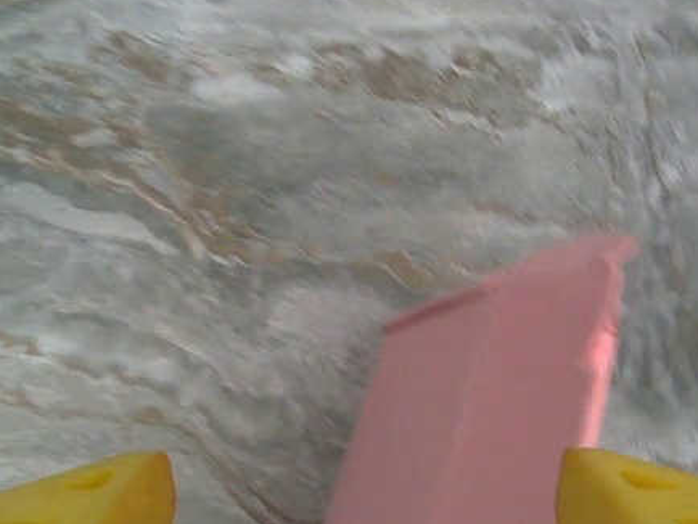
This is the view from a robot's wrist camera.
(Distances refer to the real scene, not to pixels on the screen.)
### How far is the point at (20, 208) to the point at (533, 131)? Spell it out.
twenty-four centimetres

### The point at (124, 376) and the point at (611, 114): which one is nearer to the camera?
the point at (124, 376)

### Checking: how far is the point at (20, 208) from my camera right now? Spell it out.
twenty-five centimetres

### Where along the depth axis is the point at (428, 315), counting from the camera? Spell it out.
twenty-three centimetres

